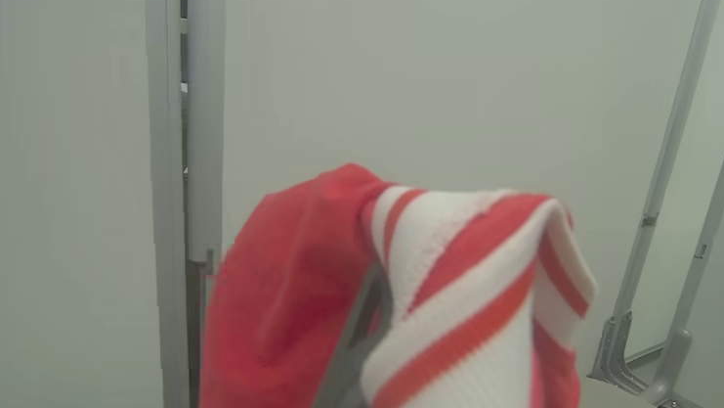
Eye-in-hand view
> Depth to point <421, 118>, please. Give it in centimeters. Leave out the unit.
68.2
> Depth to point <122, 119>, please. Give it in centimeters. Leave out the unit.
49.9
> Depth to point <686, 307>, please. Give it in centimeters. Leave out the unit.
100.9
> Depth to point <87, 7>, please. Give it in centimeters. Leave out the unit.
46.3
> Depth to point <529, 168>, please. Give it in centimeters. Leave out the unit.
82.4
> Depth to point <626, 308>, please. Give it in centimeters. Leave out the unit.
110.0
